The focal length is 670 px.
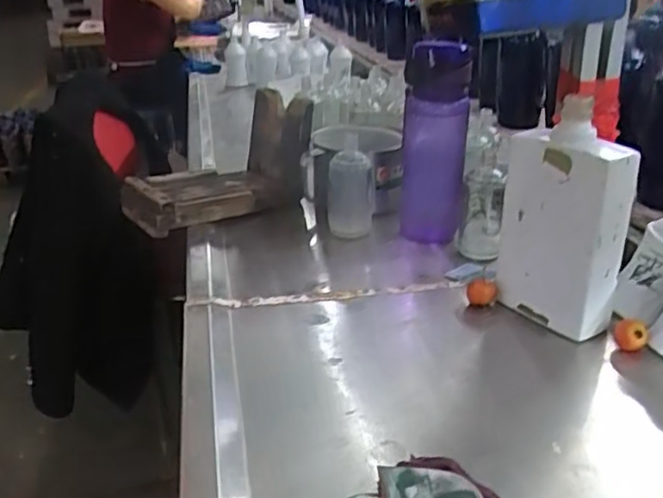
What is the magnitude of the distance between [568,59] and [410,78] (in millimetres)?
207

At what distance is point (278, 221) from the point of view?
0.91 metres

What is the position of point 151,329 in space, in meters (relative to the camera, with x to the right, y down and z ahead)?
(-0.364, 0.163, 1.357)

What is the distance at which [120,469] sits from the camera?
4.880ft

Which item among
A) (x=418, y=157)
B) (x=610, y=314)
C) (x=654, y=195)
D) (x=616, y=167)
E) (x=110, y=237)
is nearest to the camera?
(x=616, y=167)

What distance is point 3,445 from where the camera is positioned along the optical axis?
1.53m

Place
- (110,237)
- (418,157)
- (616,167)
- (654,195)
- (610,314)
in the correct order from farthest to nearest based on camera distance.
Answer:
(110,237)
(654,195)
(418,157)
(610,314)
(616,167)

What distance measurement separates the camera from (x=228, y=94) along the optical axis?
178.5 cm

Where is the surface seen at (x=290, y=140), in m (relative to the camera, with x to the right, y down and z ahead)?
(-0.057, -0.153, 0.938)

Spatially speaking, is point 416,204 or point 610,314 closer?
point 610,314

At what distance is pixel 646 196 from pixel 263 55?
114.2 centimetres

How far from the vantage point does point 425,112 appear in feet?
2.57

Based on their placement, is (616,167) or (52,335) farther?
(52,335)

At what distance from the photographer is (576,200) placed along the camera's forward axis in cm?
57.5

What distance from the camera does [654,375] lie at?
1.908ft

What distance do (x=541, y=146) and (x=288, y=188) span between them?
0.41 metres

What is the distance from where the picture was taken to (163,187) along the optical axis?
0.89 m

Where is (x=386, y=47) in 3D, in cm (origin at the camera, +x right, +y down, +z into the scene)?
(17.8, -65.4, 217.8)

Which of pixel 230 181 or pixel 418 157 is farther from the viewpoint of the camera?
pixel 230 181

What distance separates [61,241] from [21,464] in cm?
60.5

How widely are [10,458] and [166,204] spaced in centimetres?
102.0

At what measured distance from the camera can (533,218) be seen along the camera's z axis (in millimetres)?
624

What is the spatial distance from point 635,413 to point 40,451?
51.47 inches
